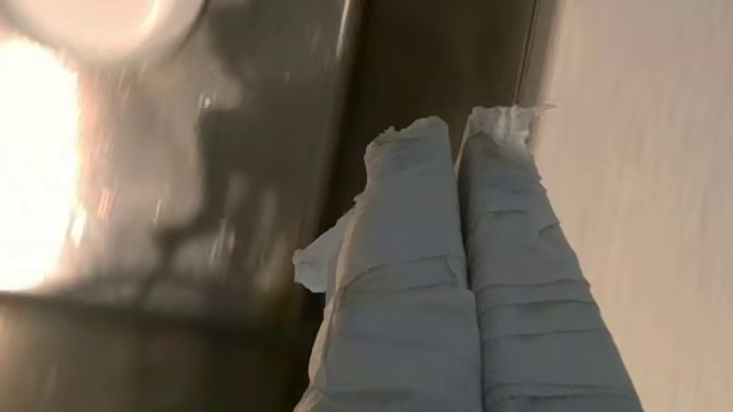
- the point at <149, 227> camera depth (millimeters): 439
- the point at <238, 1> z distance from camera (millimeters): 455
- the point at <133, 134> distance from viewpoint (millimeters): 437
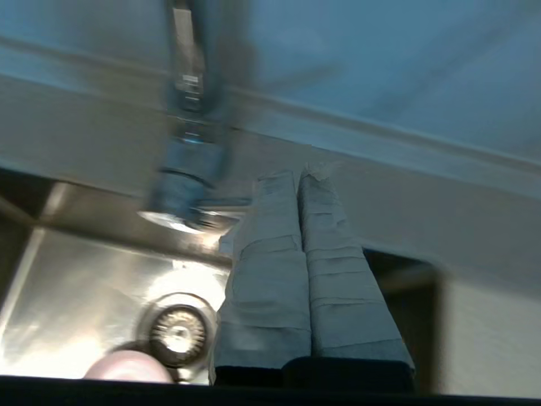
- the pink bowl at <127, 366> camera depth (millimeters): 459
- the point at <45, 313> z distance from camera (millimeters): 476
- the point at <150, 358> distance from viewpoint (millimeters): 471
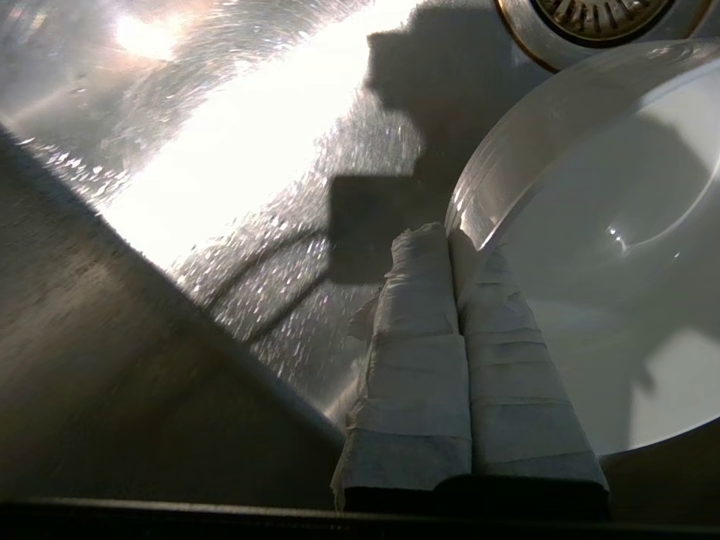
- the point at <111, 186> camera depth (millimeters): 232
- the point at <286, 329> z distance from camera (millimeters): 259
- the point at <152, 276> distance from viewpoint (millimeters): 245
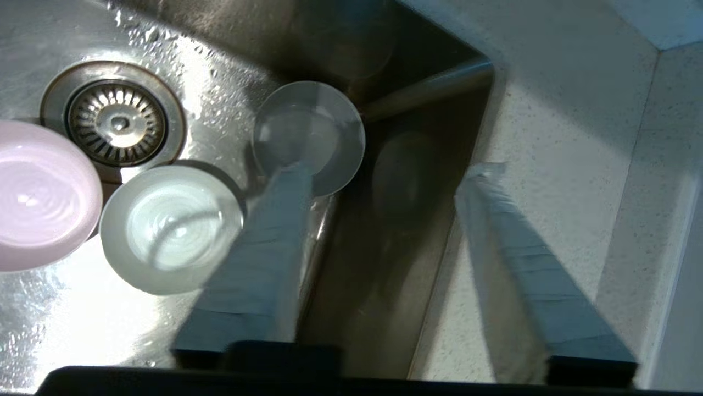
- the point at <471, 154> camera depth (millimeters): 260
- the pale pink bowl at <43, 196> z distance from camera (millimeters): 321
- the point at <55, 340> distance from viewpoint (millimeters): 330
